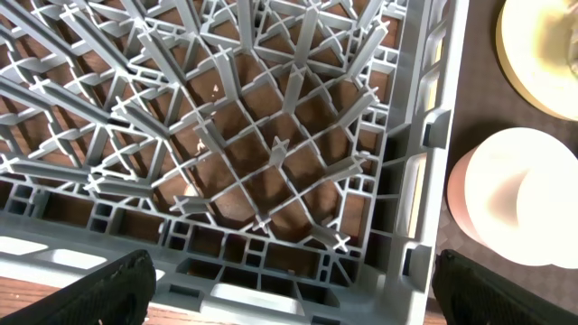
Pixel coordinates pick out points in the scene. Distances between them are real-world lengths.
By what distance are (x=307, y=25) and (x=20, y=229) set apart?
10.23 inches

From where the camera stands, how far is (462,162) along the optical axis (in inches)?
10.48

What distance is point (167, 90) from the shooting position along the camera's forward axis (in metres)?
0.278

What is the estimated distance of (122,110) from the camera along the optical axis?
0.189m

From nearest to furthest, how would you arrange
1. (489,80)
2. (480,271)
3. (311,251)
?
(480,271) → (311,251) → (489,80)

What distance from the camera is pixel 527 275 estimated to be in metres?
0.291

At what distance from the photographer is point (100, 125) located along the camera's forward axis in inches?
10.26

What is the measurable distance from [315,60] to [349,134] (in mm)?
85

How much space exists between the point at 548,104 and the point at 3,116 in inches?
20.49

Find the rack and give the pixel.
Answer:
(272, 162)

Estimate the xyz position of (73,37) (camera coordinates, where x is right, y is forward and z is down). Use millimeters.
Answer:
(-211, 281, -122)

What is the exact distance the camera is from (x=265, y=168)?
271 millimetres

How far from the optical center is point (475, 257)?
11.35 inches

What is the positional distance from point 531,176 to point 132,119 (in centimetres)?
28.8

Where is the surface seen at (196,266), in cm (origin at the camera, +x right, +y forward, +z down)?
(-7.9, 24.4, 8.7)

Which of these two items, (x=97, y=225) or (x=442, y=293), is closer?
(x=442, y=293)

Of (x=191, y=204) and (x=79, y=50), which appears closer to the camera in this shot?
(x=191, y=204)

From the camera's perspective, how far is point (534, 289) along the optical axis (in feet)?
0.950
